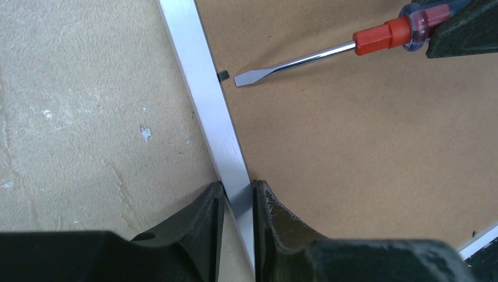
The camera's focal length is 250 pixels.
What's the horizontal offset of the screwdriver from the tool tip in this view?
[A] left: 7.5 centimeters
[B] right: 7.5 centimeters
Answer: B
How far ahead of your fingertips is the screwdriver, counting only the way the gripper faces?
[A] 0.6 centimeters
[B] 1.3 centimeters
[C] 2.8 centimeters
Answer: C
